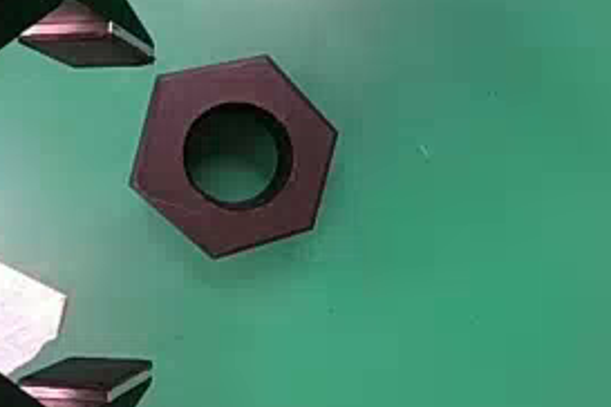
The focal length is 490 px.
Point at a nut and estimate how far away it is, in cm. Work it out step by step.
Pixel: (227, 226)
Opposite edges: (210, 253), (259, 55)
Span in the image = √((259 − 210)² + (253 − 55)²) = 204 px
Real span ≈ 9.7 cm
Depth = focal length × real span / span in the image = 490 × 9.7 / 204 = 23.3 cm
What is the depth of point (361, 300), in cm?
31.6
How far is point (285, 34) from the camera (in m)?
0.285
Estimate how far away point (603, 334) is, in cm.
38.6
